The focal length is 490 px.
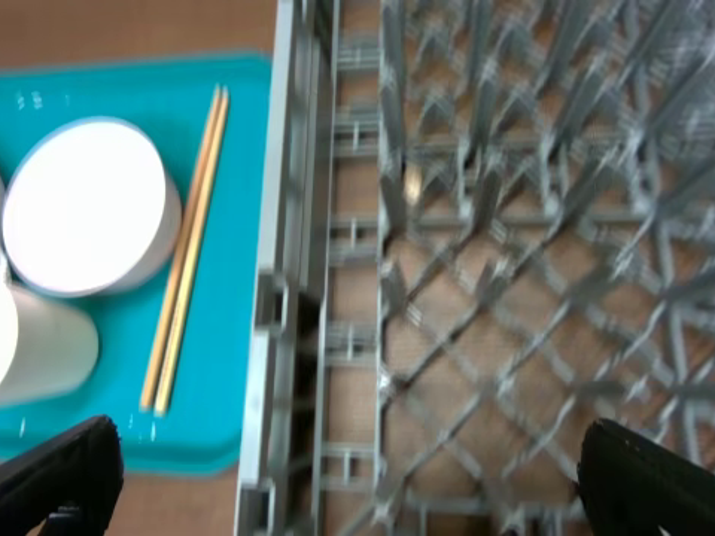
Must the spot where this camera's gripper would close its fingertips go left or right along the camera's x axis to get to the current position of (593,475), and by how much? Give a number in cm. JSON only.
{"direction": "right", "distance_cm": 4.7}

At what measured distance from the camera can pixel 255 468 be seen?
0.211 metres

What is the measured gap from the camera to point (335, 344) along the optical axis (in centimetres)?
30.9

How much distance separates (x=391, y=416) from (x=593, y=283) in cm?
14.7

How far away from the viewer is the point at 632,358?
281 mm

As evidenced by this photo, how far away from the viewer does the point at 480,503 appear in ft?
0.896

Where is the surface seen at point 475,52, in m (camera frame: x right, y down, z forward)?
(0.078, -0.142, 0.319)

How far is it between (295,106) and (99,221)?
169mm

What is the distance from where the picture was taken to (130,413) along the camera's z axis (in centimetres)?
32.5

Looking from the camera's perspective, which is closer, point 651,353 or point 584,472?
point 584,472

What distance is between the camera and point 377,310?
0.314 metres

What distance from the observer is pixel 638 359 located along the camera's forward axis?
27.9cm

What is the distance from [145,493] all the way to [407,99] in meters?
0.324

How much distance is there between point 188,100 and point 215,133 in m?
0.047

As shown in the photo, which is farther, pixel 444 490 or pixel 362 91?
pixel 362 91

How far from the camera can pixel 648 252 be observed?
0.298m

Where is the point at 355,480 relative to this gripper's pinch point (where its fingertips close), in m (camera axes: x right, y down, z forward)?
(0.000, 0.094, 0.196)

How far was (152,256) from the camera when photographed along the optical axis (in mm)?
319

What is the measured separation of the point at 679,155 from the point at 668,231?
0.048 meters

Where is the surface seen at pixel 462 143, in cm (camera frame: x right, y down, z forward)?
(7.0, -8.3, 32.4)

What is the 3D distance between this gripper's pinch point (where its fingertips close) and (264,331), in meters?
0.137

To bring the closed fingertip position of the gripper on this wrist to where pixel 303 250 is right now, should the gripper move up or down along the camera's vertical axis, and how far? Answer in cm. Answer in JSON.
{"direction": "up", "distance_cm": 4.4}

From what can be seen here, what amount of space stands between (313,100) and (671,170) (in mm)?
229

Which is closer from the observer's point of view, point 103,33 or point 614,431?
point 614,431

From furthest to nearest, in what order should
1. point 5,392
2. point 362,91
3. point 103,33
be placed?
point 103,33, point 362,91, point 5,392

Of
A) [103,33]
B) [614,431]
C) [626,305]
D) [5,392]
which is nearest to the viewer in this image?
[614,431]

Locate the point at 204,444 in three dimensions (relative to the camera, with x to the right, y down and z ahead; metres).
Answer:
(-0.099, 0.115, 0.311)
